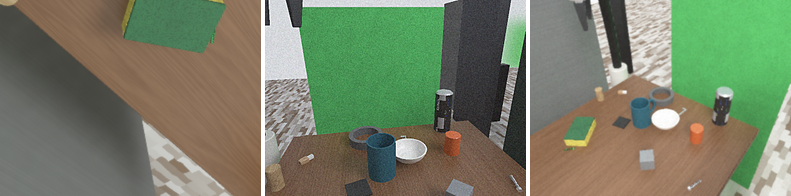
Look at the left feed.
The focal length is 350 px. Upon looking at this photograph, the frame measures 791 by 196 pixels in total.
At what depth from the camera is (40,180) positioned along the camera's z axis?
66.0 cm

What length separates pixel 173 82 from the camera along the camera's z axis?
20.56 inches

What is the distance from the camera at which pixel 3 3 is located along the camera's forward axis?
0.359m

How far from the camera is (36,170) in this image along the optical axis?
0.668 m

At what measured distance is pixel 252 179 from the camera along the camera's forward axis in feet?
2.264
